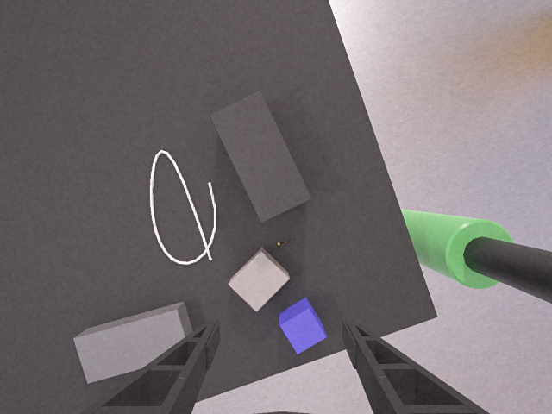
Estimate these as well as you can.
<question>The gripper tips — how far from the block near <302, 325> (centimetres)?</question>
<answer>24.4 cm</answer>
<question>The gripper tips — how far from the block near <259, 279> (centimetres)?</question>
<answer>23.9 cm</answer>
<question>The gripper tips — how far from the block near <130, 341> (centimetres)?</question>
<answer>31.9 cm</answer>
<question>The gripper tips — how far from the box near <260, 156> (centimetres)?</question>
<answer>23.3 cm</answer>
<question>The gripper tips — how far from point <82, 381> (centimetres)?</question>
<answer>41.8 cm</answer>
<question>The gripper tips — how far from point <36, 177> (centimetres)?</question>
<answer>42.3 cm</answer>
